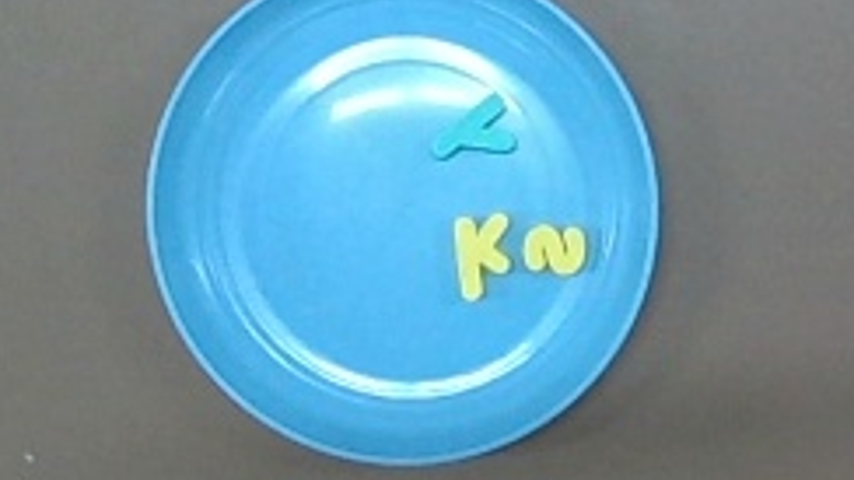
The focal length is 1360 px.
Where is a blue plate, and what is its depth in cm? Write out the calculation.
Pixel: (285, 250)
Endpoints: (148, 210), (659, 210)
Span in the image = 659 − 148 = 511 px
Actual span ≈ 19.8 cm
Distance = focal length × actual span ÷ span in the image = 1360 × 19.8 ÷ 511 = 52.7 cm
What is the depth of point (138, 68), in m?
0.546
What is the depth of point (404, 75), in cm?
53.7
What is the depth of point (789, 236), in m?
0.542
